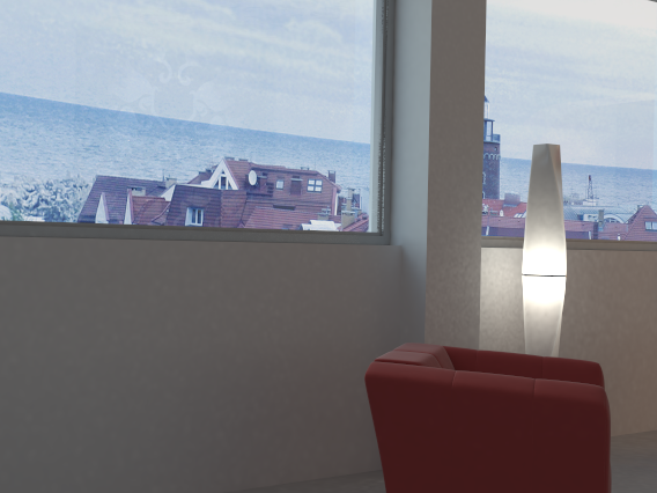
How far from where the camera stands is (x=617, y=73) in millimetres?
6803

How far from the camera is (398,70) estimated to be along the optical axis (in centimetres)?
560

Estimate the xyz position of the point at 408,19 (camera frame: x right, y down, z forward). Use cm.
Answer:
(43, -123, 554)

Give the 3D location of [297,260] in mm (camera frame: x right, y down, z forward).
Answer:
(-154, 73, 5145)

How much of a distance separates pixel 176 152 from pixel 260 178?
19.3 inches

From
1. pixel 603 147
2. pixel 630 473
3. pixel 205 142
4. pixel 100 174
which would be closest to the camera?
pixel 100 174

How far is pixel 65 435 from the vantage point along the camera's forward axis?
14.6ft

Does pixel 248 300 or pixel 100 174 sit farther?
pixel 248 300

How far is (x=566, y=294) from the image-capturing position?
20.8 feet

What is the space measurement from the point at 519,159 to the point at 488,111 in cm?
38

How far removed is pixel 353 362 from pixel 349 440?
40 centimetres

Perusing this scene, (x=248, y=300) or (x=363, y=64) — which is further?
(x=363, y=64)

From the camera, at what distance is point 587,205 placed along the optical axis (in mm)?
6642

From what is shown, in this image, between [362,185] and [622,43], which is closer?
[362,185]

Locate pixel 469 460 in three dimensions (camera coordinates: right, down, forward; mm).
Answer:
(537, 815, 3915)

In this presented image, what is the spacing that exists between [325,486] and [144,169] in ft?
5.86

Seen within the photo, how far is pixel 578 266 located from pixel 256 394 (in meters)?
2.45

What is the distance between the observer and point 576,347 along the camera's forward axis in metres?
6.41

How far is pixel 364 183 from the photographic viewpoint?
5556 mm

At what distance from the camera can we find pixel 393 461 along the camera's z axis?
3.99 meters

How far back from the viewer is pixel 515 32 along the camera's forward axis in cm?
623

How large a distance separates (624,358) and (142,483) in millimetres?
3448

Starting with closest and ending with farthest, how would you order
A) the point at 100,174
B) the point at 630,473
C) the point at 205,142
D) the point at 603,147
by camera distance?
1. the point at 100,174
2. the point at 205,142
3. the point at 630,473
4. the point at 603,147
